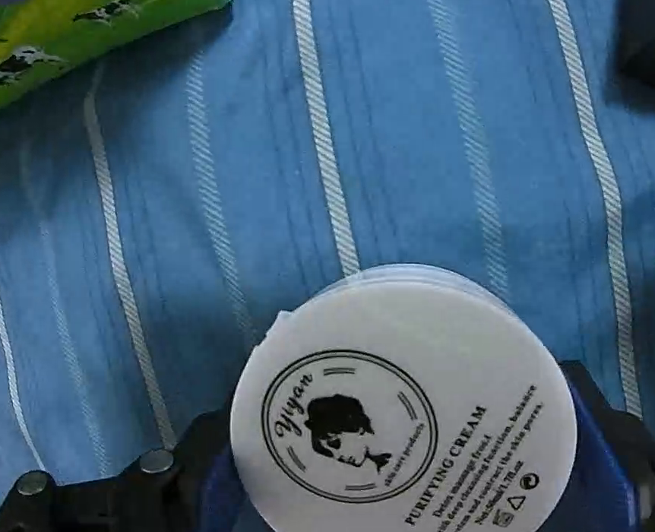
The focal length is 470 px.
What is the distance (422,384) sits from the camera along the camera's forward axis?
80mm

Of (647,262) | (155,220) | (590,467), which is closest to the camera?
(590,467)

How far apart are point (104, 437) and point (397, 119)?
13.2 cm

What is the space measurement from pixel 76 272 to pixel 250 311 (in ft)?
0.194

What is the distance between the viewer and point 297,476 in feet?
0.283

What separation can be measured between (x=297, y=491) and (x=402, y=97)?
3.49 inches

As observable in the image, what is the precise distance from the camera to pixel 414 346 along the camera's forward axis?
0.080 metres

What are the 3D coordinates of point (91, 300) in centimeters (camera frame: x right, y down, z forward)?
(-7.2, 1.1, 12.7)

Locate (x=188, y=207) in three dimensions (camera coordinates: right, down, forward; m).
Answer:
(-0.036, -0.015, 0.117)

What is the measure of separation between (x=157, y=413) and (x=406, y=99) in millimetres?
110

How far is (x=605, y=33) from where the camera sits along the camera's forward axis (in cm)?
9.0

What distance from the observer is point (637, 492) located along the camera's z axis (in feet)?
0.193

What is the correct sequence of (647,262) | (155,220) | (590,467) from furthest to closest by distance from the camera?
(155,220), (647,262), (590,467)

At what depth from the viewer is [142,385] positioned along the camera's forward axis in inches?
5.03

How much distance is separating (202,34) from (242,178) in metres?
0.042

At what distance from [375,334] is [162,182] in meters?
0.072

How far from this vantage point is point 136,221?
12.1 centimetres

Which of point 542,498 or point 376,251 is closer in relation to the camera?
point 542,498

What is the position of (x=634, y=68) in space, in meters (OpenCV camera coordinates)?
(0.072, -0.048, 0.087)

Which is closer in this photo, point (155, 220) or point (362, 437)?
point (362, 437)

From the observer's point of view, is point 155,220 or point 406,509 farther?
point 155,220

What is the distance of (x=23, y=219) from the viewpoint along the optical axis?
0.131 meters

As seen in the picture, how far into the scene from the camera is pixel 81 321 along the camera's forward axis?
130 millimetres
